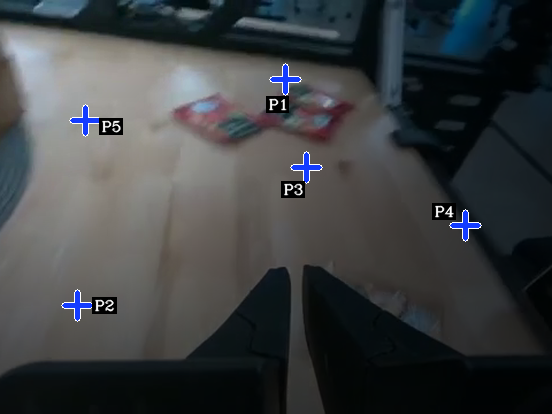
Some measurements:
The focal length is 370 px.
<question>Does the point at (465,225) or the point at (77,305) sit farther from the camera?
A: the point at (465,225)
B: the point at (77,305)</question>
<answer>A</answer>
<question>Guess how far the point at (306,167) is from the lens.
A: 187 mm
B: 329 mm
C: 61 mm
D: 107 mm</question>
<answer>B</answer>
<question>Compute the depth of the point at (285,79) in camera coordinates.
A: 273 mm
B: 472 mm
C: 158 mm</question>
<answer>B</answer>
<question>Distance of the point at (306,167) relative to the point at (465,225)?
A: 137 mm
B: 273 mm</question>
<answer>A</answer>
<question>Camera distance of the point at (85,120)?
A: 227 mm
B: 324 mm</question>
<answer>B</answer>
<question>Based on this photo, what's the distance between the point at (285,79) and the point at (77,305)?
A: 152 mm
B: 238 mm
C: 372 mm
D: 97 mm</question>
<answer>C</answer>
